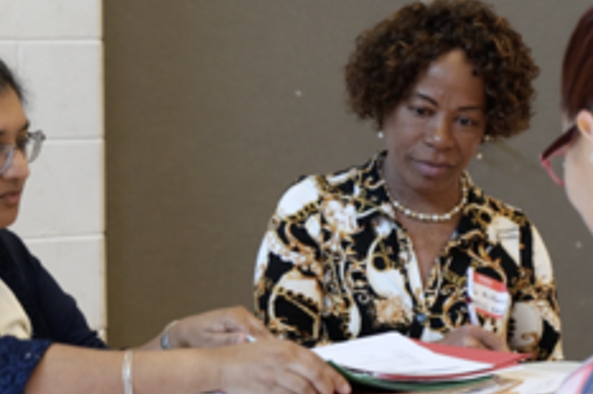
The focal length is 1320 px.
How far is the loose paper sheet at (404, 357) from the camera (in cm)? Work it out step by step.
Endpoints: (330, 363), (495, 364)
Actual size ≈ 22.1 cm
Size in pixels = sqrt((495 - 330)^2 + (364 - 363)^2) = 165 px
Distance from the camera = focal length * actual size / size in pixels = 1320 * 22.1 / 165 = 176.8 cm
